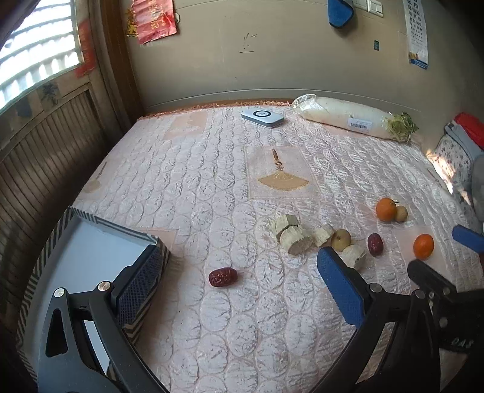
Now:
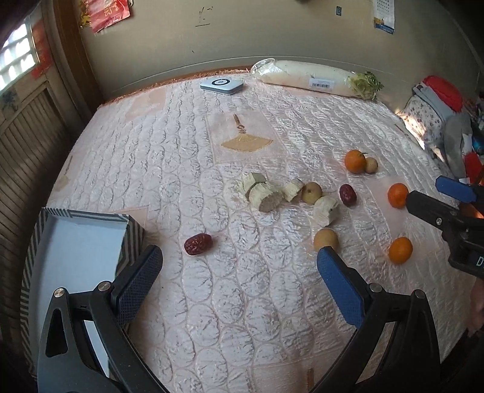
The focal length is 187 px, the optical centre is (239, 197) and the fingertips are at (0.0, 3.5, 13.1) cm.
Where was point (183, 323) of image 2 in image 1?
[193, 348]
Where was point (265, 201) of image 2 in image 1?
[295, 245]
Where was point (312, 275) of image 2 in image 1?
[328, 321]
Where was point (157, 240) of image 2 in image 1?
[181, 265]
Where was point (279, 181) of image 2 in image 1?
[311, 225]
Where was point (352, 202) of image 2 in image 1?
[378, 252]
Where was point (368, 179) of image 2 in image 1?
[396, 228]
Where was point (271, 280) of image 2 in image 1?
[288, 322]
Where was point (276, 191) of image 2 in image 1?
[307, 236]
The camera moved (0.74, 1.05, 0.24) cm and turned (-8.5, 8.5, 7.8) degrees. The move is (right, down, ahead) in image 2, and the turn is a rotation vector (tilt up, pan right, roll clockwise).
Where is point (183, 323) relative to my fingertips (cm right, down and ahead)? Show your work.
In image 1: (193, 348)
Lens distortion: too large to triangulate
Depth ≈ 14.2 cm
Right of the camera ≈ -5.3 cm
Down from the camera ≈ 11.9 cm
Offset = (right, down, depth) − fingertips = (-5.3, 11.9, 14.2) − (0.0, 3.5, 13.1) = (-5.3, 8.4, 1.1) cm
Between the fingers? no
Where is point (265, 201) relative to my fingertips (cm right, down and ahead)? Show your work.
In image 1: (295, 245)
Lens distortion: small
Corrected for the turn = (295, 245) rotated by (8.5, -8.5, -7.8) degrees = (269, 210)
Shift in y = 210 − 201 = 9 px, too small to triangulate
Depth ≈ 19.0 cm
Right of the camera = (x − centre x) × depth / focal length = (265 − 239) × 19.0 / 187 = 2.6 cm
Down from the camera = (y − centre y) × depth / focal length = (201 − 197) × 19.0 / 187 = 0.4 cm
Offset = (right, down, depth) − fingertips = (2.6, 0.4, 19.0) − (0.0, 3.5, 13.1) = (2.6, -3.1, 5.9) cm
Between the fingers? no
